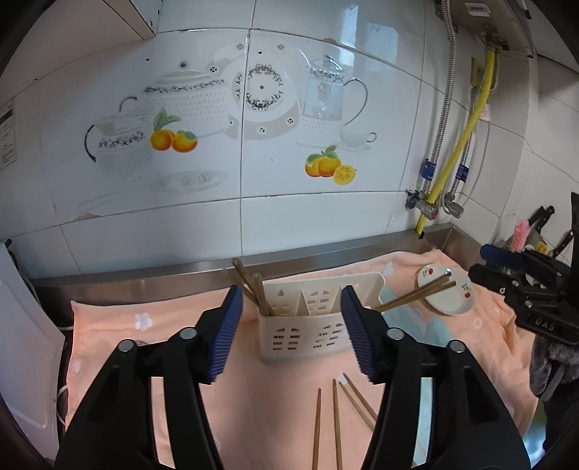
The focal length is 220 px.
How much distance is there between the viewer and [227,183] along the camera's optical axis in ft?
1.008

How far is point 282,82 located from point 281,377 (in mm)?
441

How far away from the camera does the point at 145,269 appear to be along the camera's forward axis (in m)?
0.321

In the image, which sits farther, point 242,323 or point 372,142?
point 242,323

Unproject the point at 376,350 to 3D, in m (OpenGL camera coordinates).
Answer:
(0.033, -0.045, -0.073)

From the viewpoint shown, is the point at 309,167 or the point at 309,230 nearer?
the point at 309,167

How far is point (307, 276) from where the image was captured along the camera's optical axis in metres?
0.426

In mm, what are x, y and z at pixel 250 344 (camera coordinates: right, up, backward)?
(-72, -195, -355)

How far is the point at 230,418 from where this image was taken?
23.3 centimetres

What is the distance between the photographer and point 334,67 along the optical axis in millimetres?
258

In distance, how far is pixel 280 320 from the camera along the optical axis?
256mm

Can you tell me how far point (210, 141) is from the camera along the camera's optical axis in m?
0.265

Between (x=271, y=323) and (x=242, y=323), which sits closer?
(x=271, y=323)

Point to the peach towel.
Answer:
(109, 347)

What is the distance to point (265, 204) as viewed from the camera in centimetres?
34.9

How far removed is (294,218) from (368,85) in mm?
264

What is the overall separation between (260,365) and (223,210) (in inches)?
10.27

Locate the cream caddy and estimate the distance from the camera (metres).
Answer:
(308, 325), 0.270 metres

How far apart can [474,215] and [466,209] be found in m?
0.035
